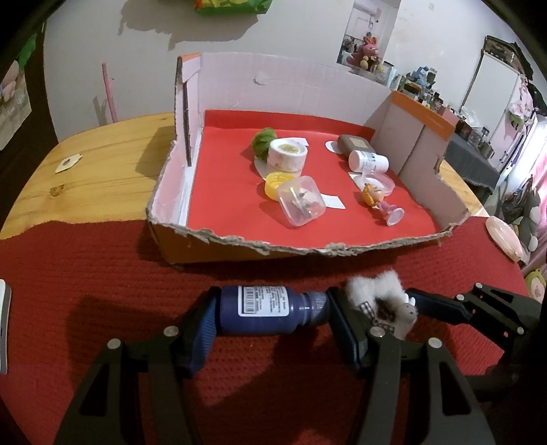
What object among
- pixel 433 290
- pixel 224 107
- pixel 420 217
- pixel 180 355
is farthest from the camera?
pixel 224 107

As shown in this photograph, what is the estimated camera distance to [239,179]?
187mm

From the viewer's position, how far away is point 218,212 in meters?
0.157

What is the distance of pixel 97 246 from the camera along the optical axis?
12.4 centimetres

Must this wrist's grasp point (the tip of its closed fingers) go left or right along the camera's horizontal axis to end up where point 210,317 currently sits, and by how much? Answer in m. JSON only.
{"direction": "left", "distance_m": 0.030}

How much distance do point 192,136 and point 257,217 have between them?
0.395 ft

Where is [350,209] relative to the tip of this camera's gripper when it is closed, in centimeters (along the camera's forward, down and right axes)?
(5.4, -6.0, 7.1)

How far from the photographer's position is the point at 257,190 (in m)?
0.180

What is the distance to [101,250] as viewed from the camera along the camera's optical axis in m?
0.123

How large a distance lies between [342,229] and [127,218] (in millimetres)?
182

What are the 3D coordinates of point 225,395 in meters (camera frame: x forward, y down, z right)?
(0.087, 0.086, -0.026)

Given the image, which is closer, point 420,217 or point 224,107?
point 420,217

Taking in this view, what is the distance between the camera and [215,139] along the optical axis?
228 mm

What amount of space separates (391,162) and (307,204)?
0.203 metres

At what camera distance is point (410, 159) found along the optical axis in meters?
0.227

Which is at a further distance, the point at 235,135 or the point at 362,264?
the point at 235,135

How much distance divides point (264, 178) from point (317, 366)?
163 millimetres

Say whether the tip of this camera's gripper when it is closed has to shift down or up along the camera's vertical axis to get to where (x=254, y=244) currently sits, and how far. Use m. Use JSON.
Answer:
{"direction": "up", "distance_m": 0.031}

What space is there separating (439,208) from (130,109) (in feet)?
4.340

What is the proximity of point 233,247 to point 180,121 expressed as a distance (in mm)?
127

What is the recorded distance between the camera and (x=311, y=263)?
14.7 cm

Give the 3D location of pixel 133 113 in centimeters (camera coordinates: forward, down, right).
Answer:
(80.9, -68.0, -77.6)

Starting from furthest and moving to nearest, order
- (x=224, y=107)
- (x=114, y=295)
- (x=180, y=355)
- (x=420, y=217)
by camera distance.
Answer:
(x=224, y=107)
(x=420, y=217)
(x=114, y=295)
(x=180, y=355)

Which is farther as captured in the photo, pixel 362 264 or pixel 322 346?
pixel 362 264

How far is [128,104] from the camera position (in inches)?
29.64

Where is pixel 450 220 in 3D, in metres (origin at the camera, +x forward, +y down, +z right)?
(0.173, -0.019, 0.197)

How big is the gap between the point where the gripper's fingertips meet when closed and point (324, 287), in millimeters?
35
